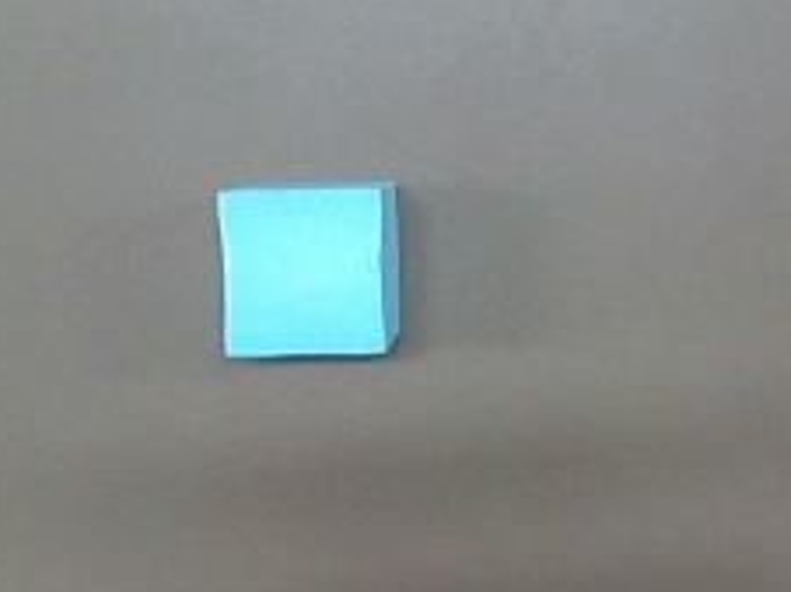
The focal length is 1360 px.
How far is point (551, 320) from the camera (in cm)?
56.2
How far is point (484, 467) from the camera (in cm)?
57.2
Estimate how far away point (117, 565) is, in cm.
57.5
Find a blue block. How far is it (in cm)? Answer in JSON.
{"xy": [309, 250], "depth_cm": 49.7}
